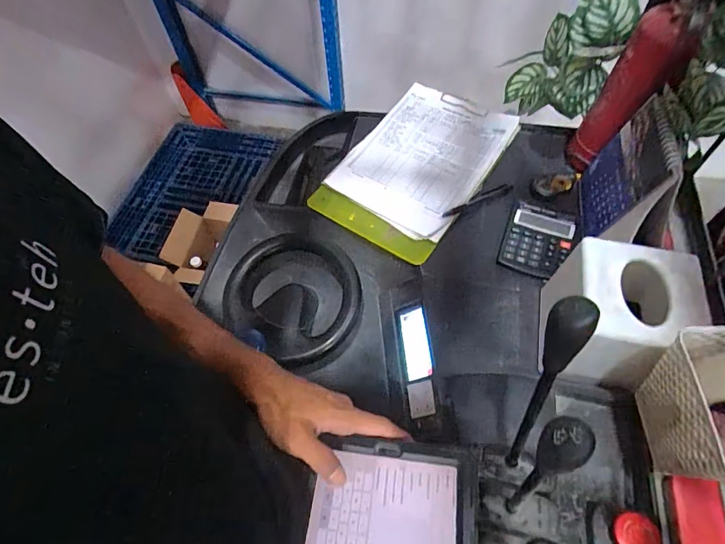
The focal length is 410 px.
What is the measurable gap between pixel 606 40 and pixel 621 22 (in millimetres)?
35

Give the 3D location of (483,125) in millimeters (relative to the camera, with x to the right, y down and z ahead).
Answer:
(221, -268, 752)

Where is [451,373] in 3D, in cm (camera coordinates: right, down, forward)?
(11.3, 12.9, 52.1)

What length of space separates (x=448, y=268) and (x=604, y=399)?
256 millimetres

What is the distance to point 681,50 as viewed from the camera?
48.3 centimetres

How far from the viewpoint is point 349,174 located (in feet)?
2.379

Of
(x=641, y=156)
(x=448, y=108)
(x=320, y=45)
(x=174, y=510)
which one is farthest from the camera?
(x=320, y=45)

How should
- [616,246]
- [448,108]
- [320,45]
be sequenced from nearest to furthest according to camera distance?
[616,246], [448,108], [320,45]

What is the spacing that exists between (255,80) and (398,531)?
2.789 metres

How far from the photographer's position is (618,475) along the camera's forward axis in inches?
17.38

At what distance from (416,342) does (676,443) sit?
30.0 cm

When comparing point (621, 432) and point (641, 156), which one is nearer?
point (621, 432)

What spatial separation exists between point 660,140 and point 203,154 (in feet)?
8.760

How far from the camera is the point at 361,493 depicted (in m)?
0.399

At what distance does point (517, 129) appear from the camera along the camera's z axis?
2.408 feet

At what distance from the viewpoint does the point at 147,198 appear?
2372 mm

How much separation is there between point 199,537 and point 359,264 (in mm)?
421

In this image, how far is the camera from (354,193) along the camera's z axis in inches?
27.52

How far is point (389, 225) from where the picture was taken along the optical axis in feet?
2.170

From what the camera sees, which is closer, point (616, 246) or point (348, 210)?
point (616, 246)

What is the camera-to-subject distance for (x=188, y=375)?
0.397 m

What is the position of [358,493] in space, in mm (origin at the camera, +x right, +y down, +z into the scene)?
(-4, 215, 399)

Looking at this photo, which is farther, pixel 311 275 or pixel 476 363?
pixel 311 275
